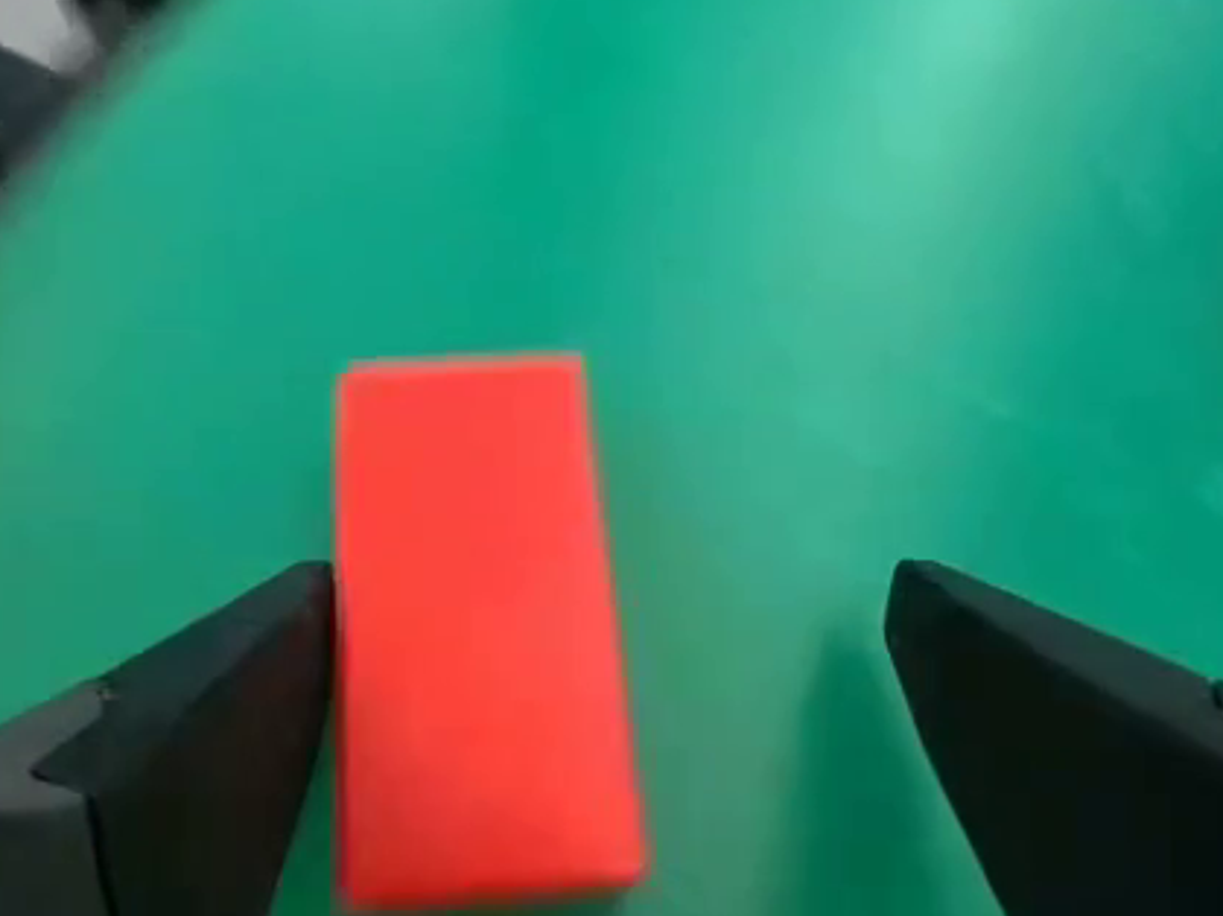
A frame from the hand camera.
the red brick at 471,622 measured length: 6 cm
